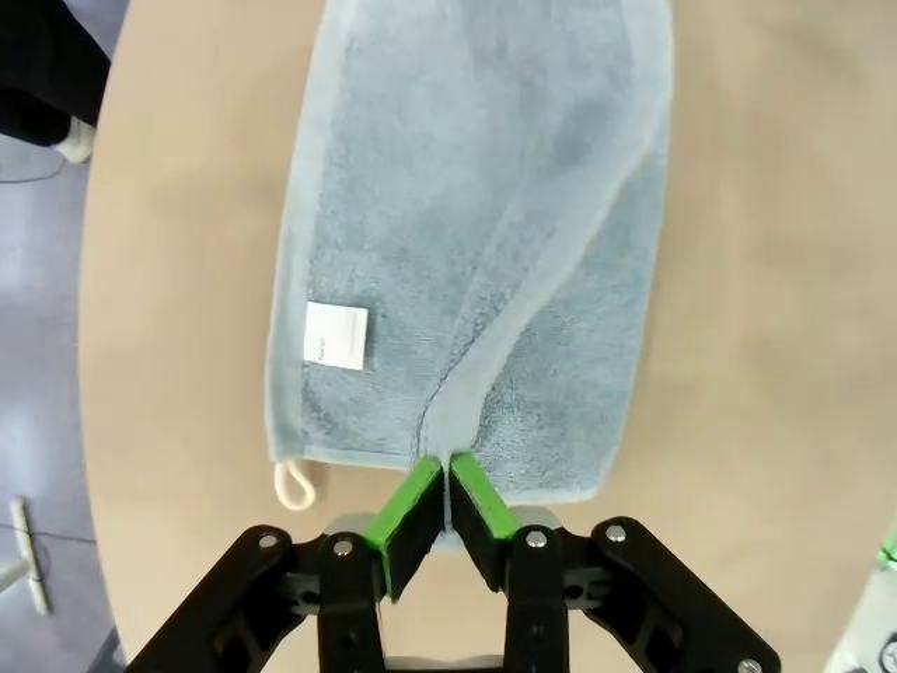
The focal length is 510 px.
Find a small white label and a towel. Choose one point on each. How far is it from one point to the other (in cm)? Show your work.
Small white label: at (334, 328), depth ≈ 25.6 cm
Towel: at (474, 195), depth ≈ 24.6 cm
Difference across the image ≈ 9.7 cm
Depth difference = 25.6 - 24.6 = 1.0 cm
Straight-line distance = √(difference across the image² + depth difference²) = √(9.7² + 1.0²) = 9.8 cm
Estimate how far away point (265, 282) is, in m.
0.256
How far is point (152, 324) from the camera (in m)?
0.260
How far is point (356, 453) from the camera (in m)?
0.266
